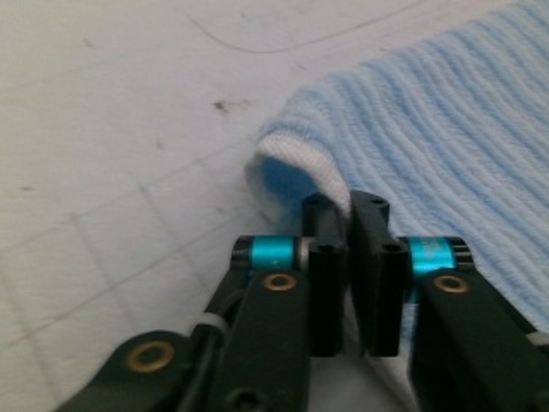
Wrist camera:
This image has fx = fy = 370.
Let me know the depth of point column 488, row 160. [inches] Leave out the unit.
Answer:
5.5
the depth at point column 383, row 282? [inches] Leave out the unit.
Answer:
2.9
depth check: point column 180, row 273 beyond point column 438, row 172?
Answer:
no
